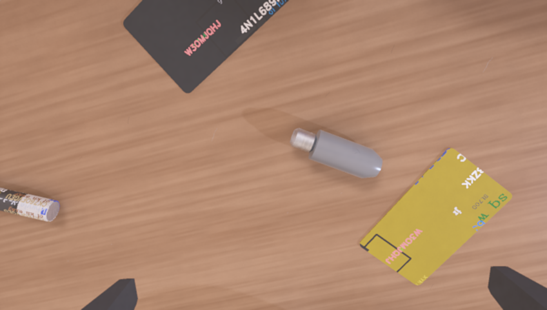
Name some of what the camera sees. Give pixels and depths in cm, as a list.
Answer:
- plug (338, 152): 19.8 cm
- card (435, 217): 22.6 cm
- battery (28, 205): 22.5 cm

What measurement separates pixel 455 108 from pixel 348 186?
77 mm

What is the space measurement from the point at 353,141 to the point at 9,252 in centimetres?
25.4

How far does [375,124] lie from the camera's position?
0.211 meters

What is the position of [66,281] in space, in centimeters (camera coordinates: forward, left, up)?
(25.8, 15.2, -9.3)

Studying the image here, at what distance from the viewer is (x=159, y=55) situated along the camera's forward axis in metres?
0.204

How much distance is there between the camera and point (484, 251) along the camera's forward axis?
0.764 ft

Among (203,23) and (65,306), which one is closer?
(203,23)

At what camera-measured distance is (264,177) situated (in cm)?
22.5

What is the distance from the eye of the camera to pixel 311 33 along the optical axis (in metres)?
0.197

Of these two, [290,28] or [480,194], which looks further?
[480,194]

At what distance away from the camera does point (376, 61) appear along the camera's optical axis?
7.87 inches

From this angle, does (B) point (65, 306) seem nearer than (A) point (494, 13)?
No

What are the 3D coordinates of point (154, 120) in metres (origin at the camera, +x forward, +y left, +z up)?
(0.217, 0.074, 0.021)

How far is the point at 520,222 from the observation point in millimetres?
225

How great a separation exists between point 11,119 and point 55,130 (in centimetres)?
2.9

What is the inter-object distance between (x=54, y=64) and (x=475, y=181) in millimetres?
266

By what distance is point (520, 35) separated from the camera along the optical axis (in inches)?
7.55
